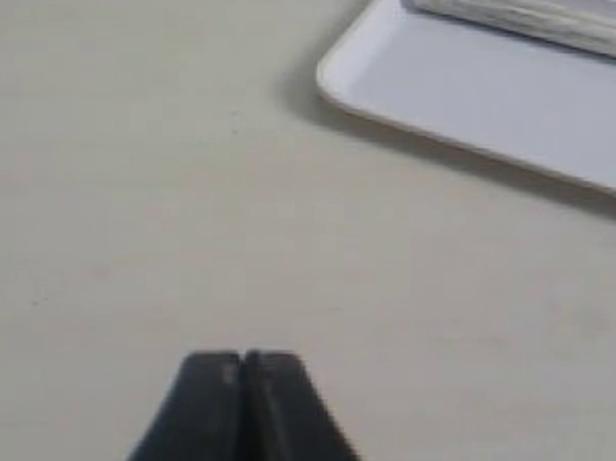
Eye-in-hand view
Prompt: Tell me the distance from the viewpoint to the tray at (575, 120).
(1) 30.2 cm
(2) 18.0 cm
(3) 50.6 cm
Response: (3)

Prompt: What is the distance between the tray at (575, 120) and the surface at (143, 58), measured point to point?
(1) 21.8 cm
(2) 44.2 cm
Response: (1)

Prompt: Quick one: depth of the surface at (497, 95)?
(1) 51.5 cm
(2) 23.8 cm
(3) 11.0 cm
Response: (1)

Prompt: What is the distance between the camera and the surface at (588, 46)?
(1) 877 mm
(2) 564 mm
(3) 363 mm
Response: (2)

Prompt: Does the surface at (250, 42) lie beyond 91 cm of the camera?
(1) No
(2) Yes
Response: (1)

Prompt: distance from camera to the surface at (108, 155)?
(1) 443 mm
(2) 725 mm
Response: (1)

